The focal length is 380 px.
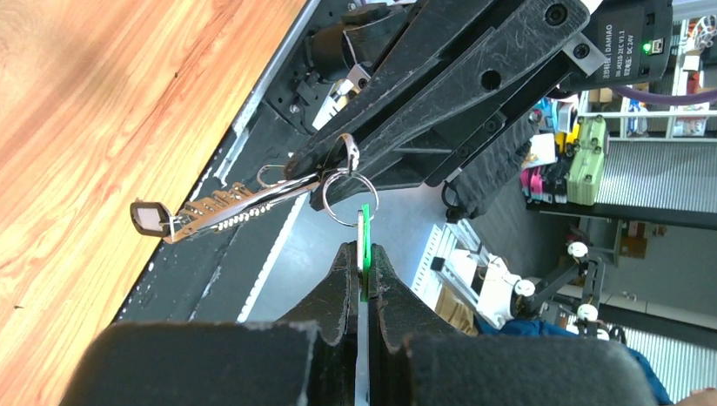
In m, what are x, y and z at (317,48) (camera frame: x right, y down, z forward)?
(-0.048, -0.179, 0.438)

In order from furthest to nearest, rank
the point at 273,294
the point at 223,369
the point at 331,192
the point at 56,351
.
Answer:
the point at 273,294 → the point at 56,351 → the point at 331,192 → the point at 223,369

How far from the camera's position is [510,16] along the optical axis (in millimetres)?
137

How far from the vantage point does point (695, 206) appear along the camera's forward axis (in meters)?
3.24

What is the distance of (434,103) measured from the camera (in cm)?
13.8

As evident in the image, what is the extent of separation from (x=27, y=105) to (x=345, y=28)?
277 millimetres

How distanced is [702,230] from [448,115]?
468.2 cm

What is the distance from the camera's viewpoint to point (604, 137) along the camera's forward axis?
3.46 m

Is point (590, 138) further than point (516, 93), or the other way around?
point (590, 138)

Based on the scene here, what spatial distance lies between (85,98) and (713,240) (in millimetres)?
4753

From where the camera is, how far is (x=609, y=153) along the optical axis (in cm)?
369.3

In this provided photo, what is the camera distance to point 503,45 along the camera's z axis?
5.48 inches

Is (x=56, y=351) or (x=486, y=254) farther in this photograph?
(x=486, y=254)

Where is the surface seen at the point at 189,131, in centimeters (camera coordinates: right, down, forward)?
(-16.2, -6.8, 36.3)

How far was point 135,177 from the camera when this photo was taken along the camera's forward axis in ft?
1.08

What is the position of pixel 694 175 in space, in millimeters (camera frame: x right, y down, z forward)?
(3031, -248, 3282)

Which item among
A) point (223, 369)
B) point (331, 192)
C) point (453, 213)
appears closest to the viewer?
point (223, 369)

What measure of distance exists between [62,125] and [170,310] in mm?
184

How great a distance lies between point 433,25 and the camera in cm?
14.2

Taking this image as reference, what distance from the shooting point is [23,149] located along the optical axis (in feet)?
0.89

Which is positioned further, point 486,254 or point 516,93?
point 486,254

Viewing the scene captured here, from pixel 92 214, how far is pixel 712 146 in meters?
4.50

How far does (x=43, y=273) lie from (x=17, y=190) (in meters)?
0.06
